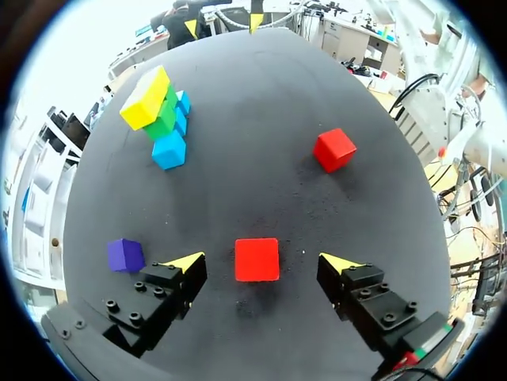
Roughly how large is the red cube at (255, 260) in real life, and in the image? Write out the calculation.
True span ≈ 3.0 cm
Endpoints: (234, 260), (279, 260)
Apparent span = 279 - 234 = 45 px
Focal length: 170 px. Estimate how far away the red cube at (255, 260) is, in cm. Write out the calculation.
Depth = focal length * true span / apparent span = 170 * 3.0 / 45 = 11.3 cm
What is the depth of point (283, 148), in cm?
17.8
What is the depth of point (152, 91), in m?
0.119
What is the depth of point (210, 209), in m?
0.155
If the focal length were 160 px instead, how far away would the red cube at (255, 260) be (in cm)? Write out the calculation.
Depth = focal length * true span / apparent span = 160 * 3.0 / 45 = 10.7 cm
